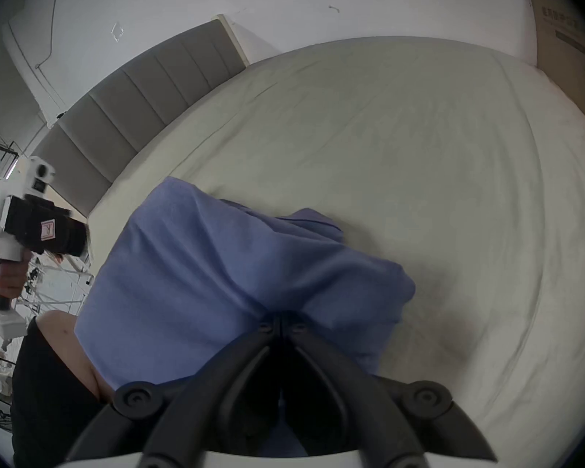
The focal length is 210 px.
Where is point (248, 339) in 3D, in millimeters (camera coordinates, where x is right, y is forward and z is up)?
(-18, 79, -45)

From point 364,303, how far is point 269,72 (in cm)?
70.3

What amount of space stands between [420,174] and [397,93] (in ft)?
0.561

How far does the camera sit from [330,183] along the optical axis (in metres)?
0.167

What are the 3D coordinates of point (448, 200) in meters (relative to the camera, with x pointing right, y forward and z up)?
(0.112, 0.120, 0.023)

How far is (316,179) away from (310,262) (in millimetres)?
88

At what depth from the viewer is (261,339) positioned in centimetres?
8.0

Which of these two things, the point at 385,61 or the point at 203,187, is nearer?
the point at 203,187

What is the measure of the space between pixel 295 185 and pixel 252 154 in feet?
0.309

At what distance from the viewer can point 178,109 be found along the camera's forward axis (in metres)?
0.696

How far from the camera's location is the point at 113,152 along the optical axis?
53.1 centimetres

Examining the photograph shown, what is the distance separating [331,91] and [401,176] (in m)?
0.226

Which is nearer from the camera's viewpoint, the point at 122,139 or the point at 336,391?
the point at 336,391

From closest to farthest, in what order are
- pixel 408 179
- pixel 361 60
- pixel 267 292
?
pixel 267 292 → pixel 408 179 → pixel 361 60

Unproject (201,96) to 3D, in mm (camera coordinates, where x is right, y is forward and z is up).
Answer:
(-418, 760, 639)

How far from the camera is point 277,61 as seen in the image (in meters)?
0.632

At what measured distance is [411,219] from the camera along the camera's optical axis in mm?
125

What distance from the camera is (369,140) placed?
0.181 m

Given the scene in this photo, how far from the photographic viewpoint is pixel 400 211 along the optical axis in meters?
0.131

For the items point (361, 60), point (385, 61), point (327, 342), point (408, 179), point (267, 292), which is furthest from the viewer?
point (361, 60)

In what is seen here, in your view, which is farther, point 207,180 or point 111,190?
point 111,190

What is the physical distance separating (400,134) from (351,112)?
0.078 meters

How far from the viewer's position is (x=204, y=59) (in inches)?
27.08
